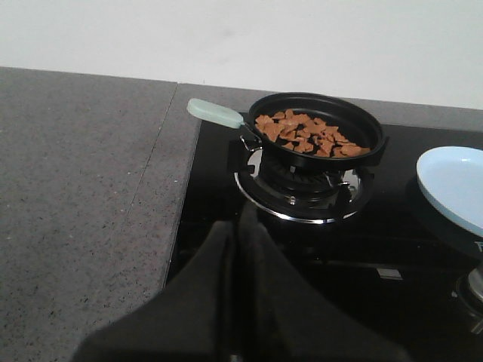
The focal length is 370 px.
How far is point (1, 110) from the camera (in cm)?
58.2
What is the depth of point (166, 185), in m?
0.470
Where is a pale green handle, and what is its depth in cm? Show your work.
Position in the image: (215, 113)
Endpoints: (187, 105), (244, 122)
Apparent span = √((244 - 187)² + (122 - 105)²) = 59 px
Physical span ≈ 6.5 cm
Distance = focal length · physical span / apparent span = 370 · 6.5 / 59 = 40.8 cm
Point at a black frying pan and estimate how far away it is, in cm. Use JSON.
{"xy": [317, 130], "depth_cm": 46.6}
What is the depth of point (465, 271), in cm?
39.6
